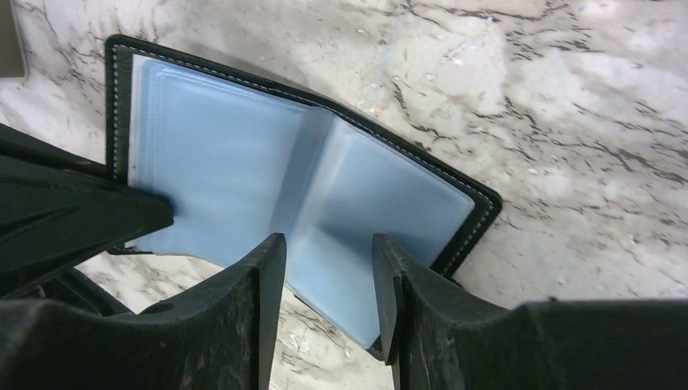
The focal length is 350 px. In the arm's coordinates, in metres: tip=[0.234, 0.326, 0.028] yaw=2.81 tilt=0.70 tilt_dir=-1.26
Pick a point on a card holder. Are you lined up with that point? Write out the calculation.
Card holder: at (266, 162)
Going straight down, the gripper lands at: (342, 230)
Offset right in the image ≈ -0.029 m
Offset up in the image ≈ 0.031 m
Image right, in the arm's axes = (cos(yaw), sin(yaw)) = (cos(2.81), sin(2.81)) = (-0.946, 0.326)
Image up, in the arm's axes = (-sin(yaw), cos(yaw)) = (-0.326, -0.946)
Move = offset right · image right + offset up · image up = -0.029 · (-0.946, 0.326) + 0.031 · (-0.326, -0.946) = (0.017, -0.039) m
New position = tip + move = (0.234, 0.326) + (0.017, -0.039) = (0.251, 0.287) m
Length of the move = √(0.017² + (-0.039)²) = 0.043 m
Lined up (within 0.02 m)? 0.043 ≥ 0.02, so no
